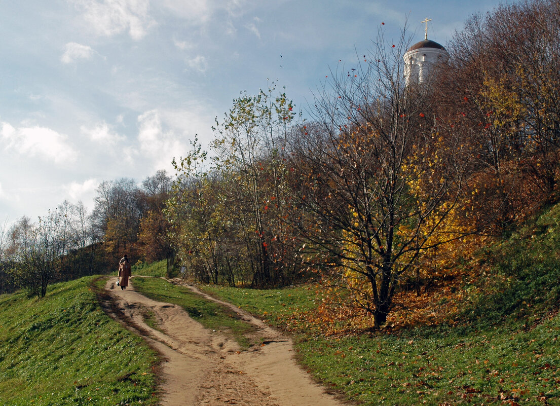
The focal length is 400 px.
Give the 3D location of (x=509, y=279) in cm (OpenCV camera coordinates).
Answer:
(651, 217, 1143)

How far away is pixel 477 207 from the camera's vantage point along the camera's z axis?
1484cm

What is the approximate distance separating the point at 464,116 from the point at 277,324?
12.3m

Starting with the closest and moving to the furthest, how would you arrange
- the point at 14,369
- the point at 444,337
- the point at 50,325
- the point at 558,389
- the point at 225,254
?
the point at 558,389
the point at 444,337
the point at 14,369
the point at 50,325
the point at 225,254

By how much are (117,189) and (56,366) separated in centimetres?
6212

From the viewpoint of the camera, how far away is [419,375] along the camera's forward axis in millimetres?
7766

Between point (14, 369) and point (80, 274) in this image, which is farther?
point (80, 274)

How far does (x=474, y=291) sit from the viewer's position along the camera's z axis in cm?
1230

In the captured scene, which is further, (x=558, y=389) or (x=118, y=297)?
(x=118, y=297)

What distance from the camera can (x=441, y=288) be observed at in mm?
14578

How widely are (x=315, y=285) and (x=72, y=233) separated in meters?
43.3

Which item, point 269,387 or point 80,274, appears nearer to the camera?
point 269,387

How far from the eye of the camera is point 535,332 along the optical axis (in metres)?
8.30

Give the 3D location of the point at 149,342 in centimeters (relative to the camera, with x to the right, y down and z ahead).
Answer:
(-380, 408, 1174)

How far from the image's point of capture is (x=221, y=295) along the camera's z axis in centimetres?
2114

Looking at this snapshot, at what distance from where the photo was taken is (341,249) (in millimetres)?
12203

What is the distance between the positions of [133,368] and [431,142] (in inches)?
521

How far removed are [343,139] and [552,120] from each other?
342 inches

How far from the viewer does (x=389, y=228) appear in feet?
37.8

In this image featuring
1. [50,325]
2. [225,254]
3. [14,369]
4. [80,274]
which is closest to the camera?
[14,369]

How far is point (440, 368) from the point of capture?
7965mm

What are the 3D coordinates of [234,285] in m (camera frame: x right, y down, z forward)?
(-3.16, 5.79, 28.22)

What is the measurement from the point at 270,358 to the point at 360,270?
11.9 feet
